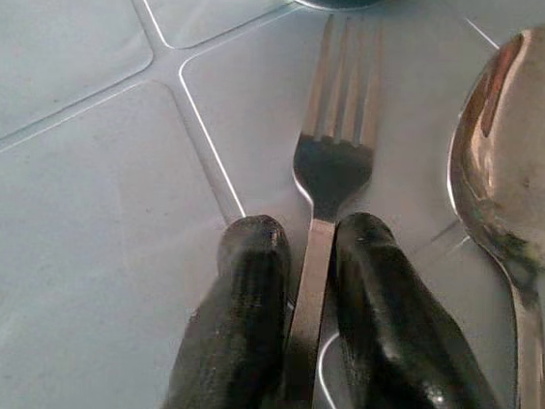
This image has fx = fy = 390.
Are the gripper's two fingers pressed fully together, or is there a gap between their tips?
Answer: There is a gap between the two fingertips.
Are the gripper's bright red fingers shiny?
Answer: They're shiny, but black, not red
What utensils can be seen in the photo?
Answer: A fork and a spoon
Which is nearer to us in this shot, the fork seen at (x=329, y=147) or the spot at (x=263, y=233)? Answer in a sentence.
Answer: Weighing the fork seen at (x=329, y=147) against the spot at (x=263, y=233) for camera distance, the nearer is the spot at (x=263, y=233).
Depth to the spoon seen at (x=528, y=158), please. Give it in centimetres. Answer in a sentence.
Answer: From where the picture was taken, the spoon seen at (x=528, y=158) is about 10.4 centimetres away.
